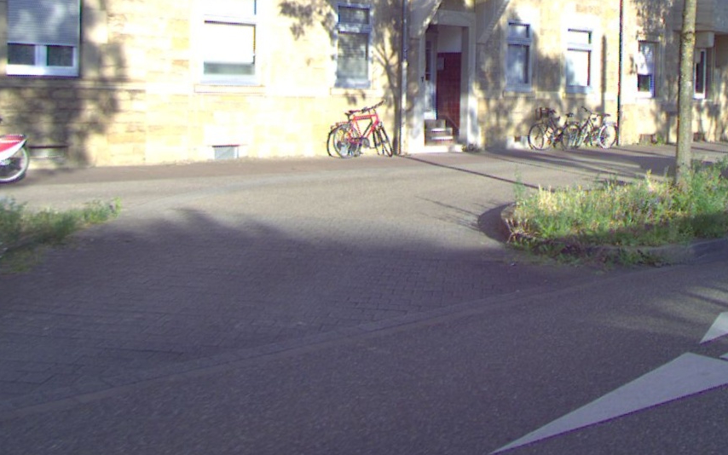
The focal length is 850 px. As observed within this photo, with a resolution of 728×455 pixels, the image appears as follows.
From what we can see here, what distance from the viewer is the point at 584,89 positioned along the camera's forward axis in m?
23.7

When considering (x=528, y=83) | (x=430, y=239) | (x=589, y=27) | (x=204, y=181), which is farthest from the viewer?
(x=589, y=27)

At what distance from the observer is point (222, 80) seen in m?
16.4

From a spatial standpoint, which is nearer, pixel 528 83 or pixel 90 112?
pixel 90 112

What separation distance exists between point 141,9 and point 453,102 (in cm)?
888

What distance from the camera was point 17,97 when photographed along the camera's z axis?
1386 cm

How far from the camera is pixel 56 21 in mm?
14411

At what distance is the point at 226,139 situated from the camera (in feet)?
54.6

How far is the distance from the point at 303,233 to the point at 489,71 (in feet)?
43.5

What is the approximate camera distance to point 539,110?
22560mm

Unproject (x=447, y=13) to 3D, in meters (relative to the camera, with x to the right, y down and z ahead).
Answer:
(2.02, -4.97, 19.97)

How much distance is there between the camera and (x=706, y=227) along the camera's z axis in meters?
8.88

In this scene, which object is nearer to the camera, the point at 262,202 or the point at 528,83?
the point at 262,202

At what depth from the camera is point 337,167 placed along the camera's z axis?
1572 centimetres

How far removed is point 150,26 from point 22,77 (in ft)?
8.15

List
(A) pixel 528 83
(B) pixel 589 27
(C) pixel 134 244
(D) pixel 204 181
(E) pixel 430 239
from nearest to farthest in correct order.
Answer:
1. (C) pixel 134 244
2. (E) pixel 430 239
3. (D) pixel 204 181
4. (A) pixel 528 83
5. (B) pixel 589 27

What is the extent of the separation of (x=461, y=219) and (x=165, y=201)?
3820mm

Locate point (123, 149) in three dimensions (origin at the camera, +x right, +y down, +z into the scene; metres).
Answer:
(-4.31, -1.35, 15.21)

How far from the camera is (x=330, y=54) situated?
1802cm

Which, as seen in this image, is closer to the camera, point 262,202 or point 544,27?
point 262,202

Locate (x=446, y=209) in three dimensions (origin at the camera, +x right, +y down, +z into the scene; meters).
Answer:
(1.09, -0.23, 11.18)

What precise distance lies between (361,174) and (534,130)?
30.2 ft

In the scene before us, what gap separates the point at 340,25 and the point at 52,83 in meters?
6.38
